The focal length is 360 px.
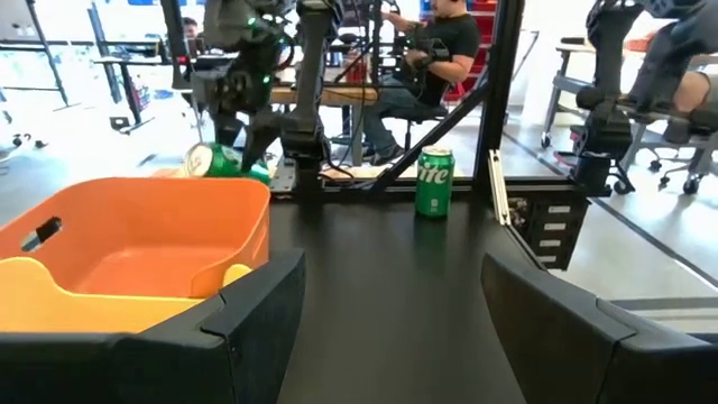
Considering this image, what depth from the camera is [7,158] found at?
3094 mm

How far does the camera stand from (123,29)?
3277 millimetres

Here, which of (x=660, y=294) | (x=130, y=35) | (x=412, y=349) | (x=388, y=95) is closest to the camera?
(x=412, y=349)

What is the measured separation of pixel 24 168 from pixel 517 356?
398.1cm

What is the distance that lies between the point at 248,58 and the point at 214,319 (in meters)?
0.494

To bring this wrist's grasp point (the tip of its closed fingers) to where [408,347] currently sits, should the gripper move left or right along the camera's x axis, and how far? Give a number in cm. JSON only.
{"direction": "right", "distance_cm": 4.3}

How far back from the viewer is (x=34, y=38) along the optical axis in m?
3.265

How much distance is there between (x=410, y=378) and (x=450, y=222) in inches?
13.51

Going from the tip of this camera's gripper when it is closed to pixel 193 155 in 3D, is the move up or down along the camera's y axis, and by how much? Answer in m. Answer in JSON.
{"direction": "up", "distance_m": 0.093}

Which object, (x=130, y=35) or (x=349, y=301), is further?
(x=130, y=35)

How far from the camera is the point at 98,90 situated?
11.453 ft

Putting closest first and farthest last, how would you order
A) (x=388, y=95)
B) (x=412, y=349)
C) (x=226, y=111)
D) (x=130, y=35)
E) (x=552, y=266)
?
(x=412, y=349) → (x=226, y=111) → (x=552, y=266) → (x=388, y=95) → (x=130, y=35)

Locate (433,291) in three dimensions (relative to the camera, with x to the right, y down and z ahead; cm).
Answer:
(9.7, 11.8, 49.6)

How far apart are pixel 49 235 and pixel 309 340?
0.348 m

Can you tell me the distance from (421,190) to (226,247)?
0.347m

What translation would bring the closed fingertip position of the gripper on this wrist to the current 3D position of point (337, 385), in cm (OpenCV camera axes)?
(-3.5, 16.4, 25.7)

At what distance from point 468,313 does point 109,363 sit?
0.468m

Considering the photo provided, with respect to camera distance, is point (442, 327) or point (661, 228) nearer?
point (442, 327)

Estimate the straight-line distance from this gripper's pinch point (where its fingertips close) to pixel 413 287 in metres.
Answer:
0.410

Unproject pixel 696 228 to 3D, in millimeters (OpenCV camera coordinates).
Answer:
(2023, 145, 2177)

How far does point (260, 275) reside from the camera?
0.085m

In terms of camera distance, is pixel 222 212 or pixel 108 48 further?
pixel 108 48

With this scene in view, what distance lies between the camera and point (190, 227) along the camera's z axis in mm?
543

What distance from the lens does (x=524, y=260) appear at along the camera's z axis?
0.558m

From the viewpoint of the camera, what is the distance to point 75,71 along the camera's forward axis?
133.82 inches

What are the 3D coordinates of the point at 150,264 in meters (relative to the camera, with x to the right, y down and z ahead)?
(-0.314, 0.089, 0.537)

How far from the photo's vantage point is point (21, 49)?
10.717 ft
